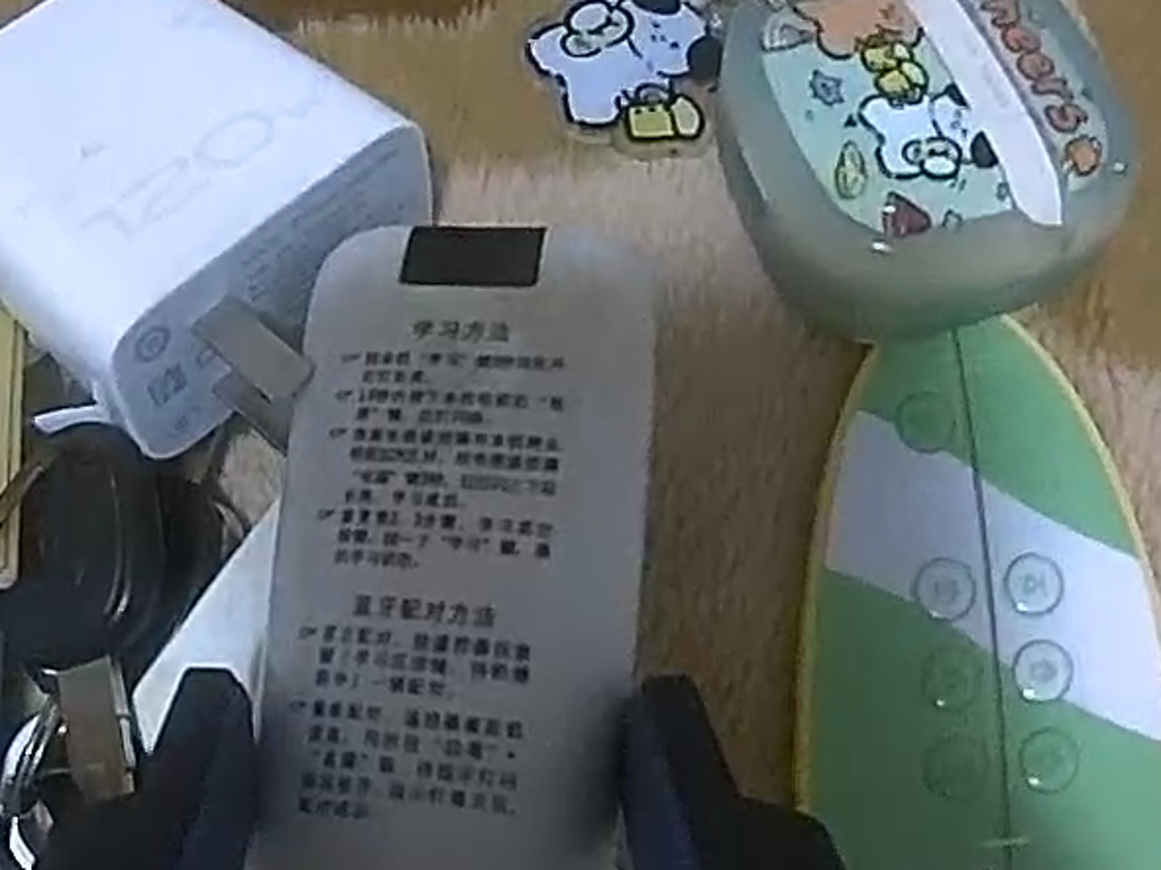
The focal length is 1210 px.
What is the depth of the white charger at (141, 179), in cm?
15.8
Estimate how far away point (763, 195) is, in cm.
15.6
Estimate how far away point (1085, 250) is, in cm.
14.6
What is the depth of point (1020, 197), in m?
0.142
